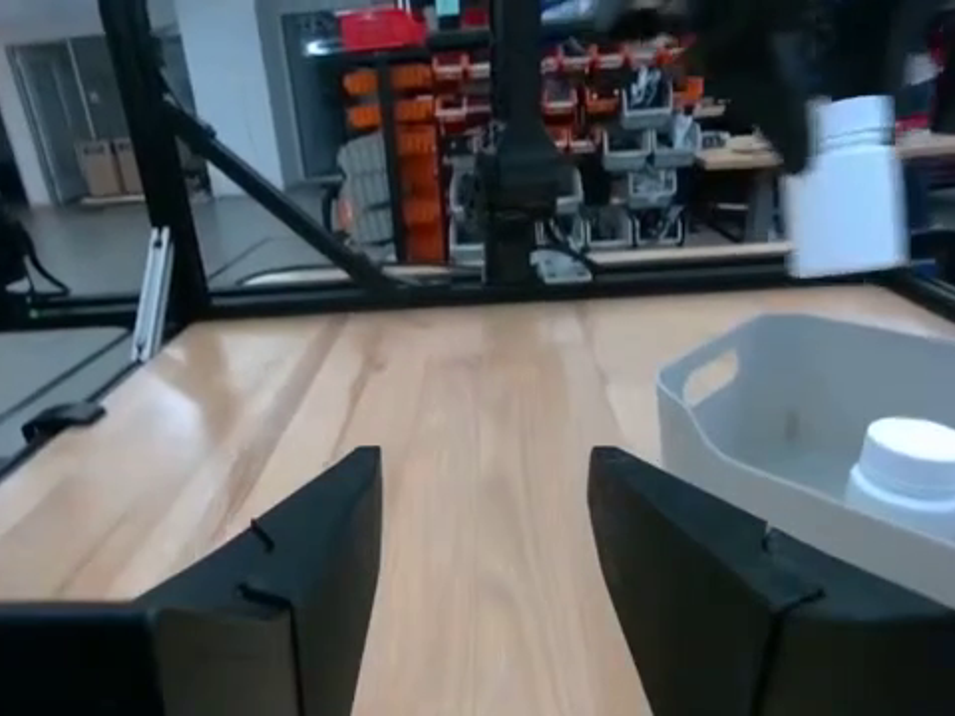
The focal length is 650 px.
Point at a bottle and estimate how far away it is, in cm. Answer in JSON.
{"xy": [858, 189], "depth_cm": 27.0}
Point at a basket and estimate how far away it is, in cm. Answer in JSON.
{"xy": [778, 430], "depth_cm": 38.9}
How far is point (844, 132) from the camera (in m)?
0.275
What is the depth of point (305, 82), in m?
4.700
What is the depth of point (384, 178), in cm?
248.8
